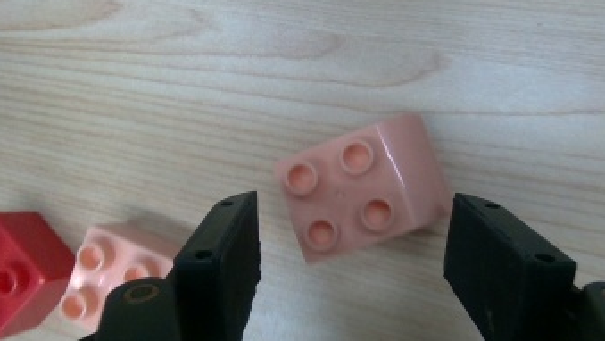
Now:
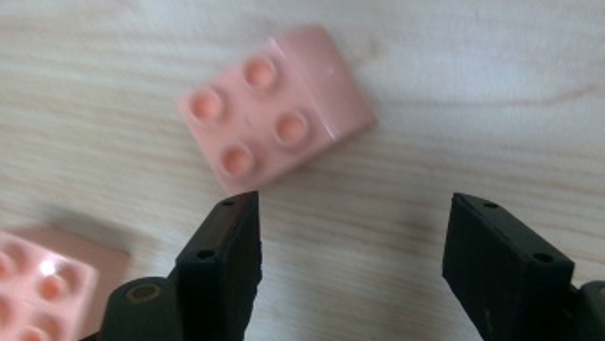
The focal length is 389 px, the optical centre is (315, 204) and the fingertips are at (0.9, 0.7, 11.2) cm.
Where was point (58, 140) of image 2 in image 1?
[140, 147]
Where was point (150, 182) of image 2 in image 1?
[223, 186]
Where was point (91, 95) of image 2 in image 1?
[172, 108]
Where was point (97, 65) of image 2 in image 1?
[178, 80]
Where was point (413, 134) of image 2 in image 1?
[475, 143]
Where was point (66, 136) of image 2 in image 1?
[148, 144]
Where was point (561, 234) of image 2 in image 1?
out of view
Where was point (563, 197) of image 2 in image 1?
out of view
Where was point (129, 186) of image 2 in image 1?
[203, 189]
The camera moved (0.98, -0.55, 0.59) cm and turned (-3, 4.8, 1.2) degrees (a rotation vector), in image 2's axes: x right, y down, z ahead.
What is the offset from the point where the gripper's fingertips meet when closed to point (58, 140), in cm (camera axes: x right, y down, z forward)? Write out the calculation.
In image 1: (140, 147)
Lens distortion: small
Corrected for the turn = (140, 147) rotated by (3, -4.8, -1.2) degrees = (96, 127)
Shift in x = 96 - 58 = 38 px
Pixels from centre = 96 - 315 = -219 px
Depth = (focal length * move right - pixels from centre * move ahead) / shift = (389 * 0.98 - (-219) * 0.59) / 38 = (381.22 - (-129.21)) / 38 = 510.43 / 38 = 13.4 cm
Right of the camera = (x - centre x) * depth / focal length = (58 - 315) * 13.4 / 389 = -8.9 cm
Down from the camera = (y - centre y) * depth / focal length = (140 - 204) * 13.4 / 389 = -2.2 cm
From the fingertips = (right, down, depth) - fingertips = (-8.9, -2.2, 13.4) - (0.9, 0.7, 11.2) = (-9.8, -2.9, 2.2) cm
Would closing now pinch that exact spot? no
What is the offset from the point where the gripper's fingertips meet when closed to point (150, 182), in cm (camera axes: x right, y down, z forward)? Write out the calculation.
In image 1: (223, 186)
Lens distortion: small
Corrected for the turn = (223, 186) rotated by (3, -4.8, -1.2) degrees = (187, 167)
Shift in x = 187 - 150 = 37 px
Pixels from centre = 187 - 315 = -128 px
Depth = (focal length * move right - pixels from centre * move ahead) / shift = (389 * 0.98 - (-128) * 0.59) / 37 = (381.22 - (-75.52)) / 37 = 456.74 / 37 = 12.3 cm
Right of the camera = (x - centre x) * depth / focal length = (150 - 315) * 12.3 / 389 = -5.2 cm
Down from the camera = (y - centre y) * depth / focal length = (182 - 204) * 12.3 / 389 = -0.7 cm
From the fingertips = (right, down, depth) - fingertips = (-5.2, -0.7, 12.3) - (0.9, 0.7, 11.2) = (-6.1, -1.4, 1.1) cm
Would closing now pinch that exact spot? no
